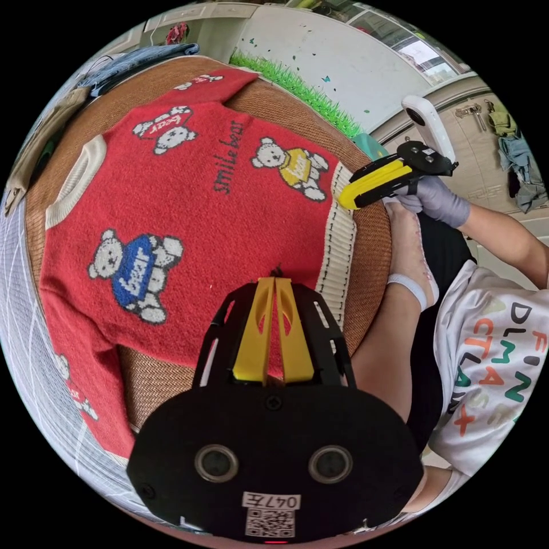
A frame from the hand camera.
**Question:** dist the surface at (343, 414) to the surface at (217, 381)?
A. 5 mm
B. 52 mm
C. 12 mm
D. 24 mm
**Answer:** B

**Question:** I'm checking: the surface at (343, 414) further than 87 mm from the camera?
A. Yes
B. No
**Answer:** B

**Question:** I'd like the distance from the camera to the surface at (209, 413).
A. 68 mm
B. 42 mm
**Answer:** B

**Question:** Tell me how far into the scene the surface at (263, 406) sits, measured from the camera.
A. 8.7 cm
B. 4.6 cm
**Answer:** B

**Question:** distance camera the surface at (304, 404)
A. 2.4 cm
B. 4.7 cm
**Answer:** B

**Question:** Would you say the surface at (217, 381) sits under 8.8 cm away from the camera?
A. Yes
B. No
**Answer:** A

